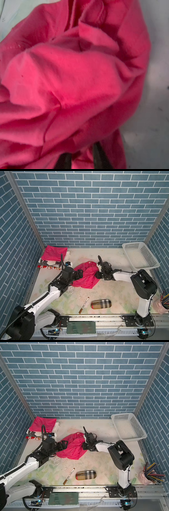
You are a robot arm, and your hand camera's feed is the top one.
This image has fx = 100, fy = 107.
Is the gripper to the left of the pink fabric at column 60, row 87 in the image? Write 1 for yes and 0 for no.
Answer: 0
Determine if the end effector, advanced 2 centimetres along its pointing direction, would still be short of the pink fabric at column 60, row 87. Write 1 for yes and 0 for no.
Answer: 0
